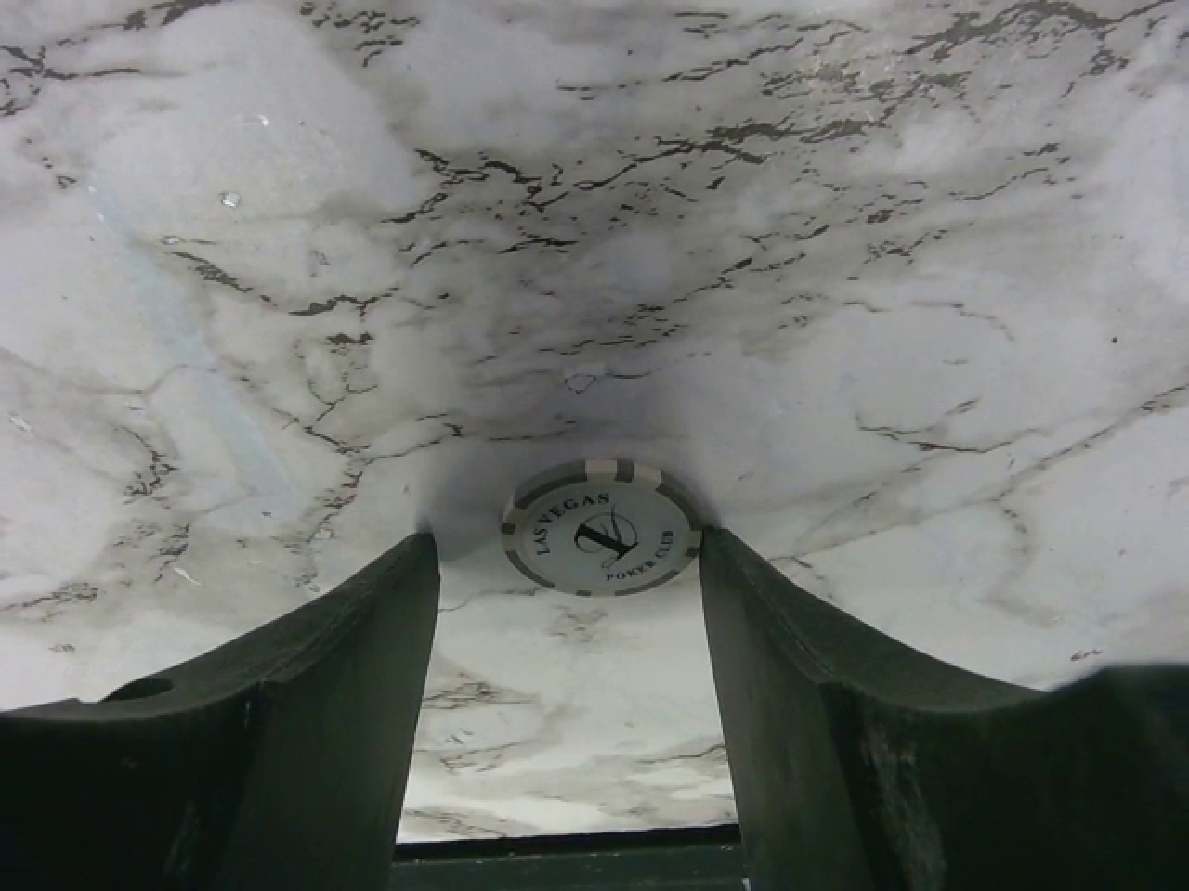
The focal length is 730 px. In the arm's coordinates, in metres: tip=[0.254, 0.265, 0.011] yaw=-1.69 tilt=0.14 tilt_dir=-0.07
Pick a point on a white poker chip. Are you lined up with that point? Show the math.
White poker chip: at (591, 528)
Going straight down, the gripper lands at: (569, 545)
Error right in the picture ≈ 0.004 m
Error up in the picture ≈ 0.007 m
Picture right, in the arm's axes = (cos(yaw), sin(yaw)) = (cos(-1.69), sin(-1.69)) = (-0.119, -0.993)
Picture up, in the arm's axes = (-sin(yaw), cos(yaw)) = (0.993, -0.119)
Move = error right × picture right + error up × picture up = 0.004 × (-0.119, -0.993) + 0.007 × (0.993, -0.119) = (0.006, -0.005) m
Target = tip + move = (0.254, 0.265) + (0.006, -0.005) = (0.260, 0.260) m
Distance to move = √(0.006² + (-0.005)²) = 0.008 m
Lined up (within 0.02 m)? 0.008 < 0.02, so yes
